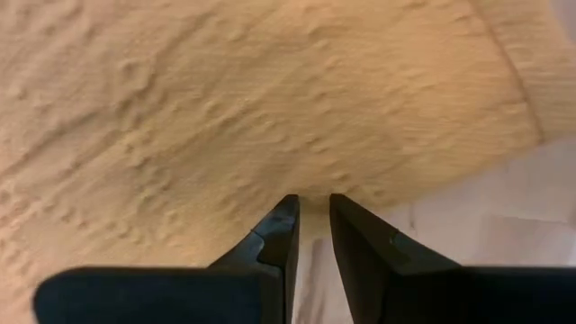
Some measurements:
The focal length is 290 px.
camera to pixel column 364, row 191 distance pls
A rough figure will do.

Approximately 13 centimeters.

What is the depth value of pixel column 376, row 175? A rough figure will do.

Around 13 centimeters.

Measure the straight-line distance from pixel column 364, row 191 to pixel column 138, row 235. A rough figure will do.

It's about 10 centimeters.

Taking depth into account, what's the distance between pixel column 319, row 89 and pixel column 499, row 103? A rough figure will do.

It comes to 8 centimeters.

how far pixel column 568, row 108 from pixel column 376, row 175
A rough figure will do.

My estimate is 9 centimeters.

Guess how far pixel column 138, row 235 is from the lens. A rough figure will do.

Its depth is about 13 centimeters.

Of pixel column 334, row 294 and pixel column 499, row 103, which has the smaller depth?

Pixel column 499, row 103.

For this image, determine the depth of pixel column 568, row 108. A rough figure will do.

The depth is 13 centimeters.

